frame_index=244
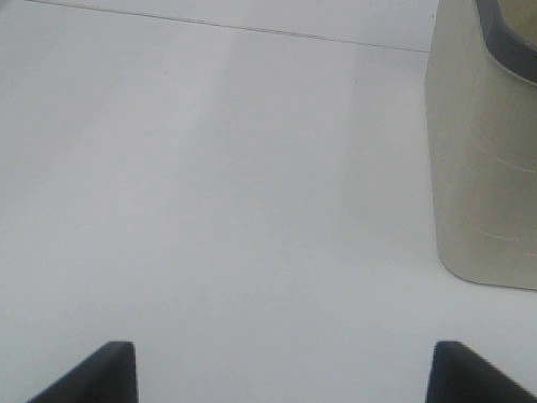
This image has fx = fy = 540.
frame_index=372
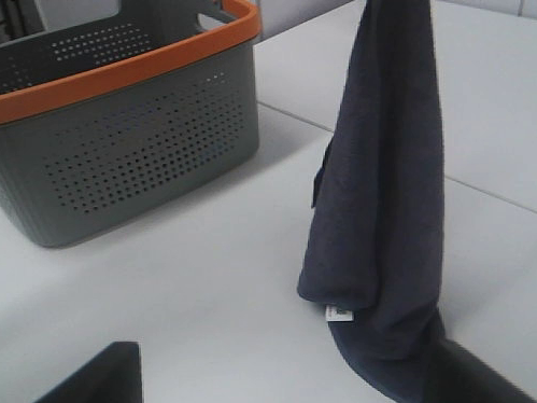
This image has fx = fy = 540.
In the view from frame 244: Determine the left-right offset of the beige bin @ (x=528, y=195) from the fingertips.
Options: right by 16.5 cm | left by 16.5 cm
right by 16.5 cm
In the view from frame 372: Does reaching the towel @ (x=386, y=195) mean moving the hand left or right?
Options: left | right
right
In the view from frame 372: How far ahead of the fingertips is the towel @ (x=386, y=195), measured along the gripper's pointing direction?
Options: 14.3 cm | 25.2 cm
25.2 cm
